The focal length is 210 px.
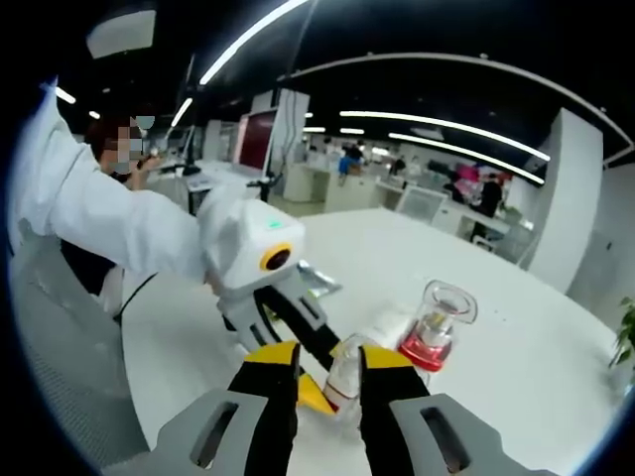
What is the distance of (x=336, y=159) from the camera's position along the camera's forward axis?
297.0 centimetres

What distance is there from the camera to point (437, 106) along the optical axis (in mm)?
3067

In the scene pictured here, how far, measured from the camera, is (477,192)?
10.748ft

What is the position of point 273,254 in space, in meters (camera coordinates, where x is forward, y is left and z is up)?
(0.142, 0.040, -0.004)

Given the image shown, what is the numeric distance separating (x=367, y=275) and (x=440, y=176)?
4.17 meters

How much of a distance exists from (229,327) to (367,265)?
381 mm

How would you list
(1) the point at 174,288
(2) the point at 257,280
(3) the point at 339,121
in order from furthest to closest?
1. (3) the point at 339,121
2. (1) the point at 174,288
3. (2) the point at 257,280

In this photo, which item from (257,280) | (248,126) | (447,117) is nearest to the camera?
(257,280)

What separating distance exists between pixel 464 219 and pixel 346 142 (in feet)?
10.98

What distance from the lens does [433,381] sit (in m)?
0.21

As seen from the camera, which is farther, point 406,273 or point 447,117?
point 447,117

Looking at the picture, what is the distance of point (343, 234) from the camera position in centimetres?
66.0

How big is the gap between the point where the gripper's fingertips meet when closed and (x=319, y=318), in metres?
0.07

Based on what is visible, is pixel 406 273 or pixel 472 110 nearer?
pixel 406 273

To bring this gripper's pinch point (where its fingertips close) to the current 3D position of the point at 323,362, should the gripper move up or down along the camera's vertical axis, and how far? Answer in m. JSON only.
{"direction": "down", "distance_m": 0.050}

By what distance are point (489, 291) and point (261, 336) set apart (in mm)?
588

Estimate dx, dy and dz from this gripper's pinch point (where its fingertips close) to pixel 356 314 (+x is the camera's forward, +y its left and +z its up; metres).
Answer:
(0.202, -0.031, -0.053)

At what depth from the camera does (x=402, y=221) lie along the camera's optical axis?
37.61 inches

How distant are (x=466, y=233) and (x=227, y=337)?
2672mm

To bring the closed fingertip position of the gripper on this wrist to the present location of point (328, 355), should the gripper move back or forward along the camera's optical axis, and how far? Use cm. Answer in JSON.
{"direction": "forward", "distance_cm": 4.3}

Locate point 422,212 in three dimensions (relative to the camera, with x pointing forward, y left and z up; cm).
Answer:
(175.8, -82.5, 32.1)

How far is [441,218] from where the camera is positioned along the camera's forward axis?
2009 mm

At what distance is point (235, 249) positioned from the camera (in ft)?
0.42

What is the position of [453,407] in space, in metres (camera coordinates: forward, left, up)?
(0.043, -0.038, -0.050)

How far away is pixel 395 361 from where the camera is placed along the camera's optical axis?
0.09 meters

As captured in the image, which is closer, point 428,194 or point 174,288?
point 174,288

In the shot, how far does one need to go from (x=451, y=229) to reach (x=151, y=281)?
2.40 metres
